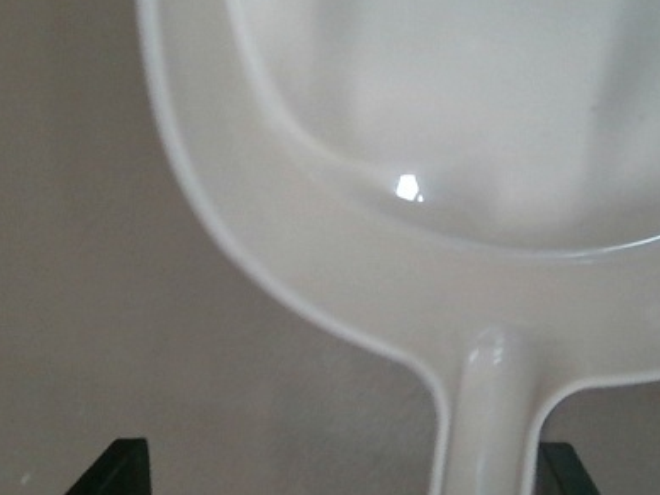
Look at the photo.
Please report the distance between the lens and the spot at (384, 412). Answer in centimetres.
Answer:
27.2 cm
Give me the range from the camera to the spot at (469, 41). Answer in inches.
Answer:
8.1 in
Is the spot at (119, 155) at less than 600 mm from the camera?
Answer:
yes
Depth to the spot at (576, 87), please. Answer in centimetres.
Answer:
20.3 cm
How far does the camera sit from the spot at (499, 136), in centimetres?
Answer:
21.4 cm
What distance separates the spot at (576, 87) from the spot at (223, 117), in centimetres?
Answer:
11.7 cm
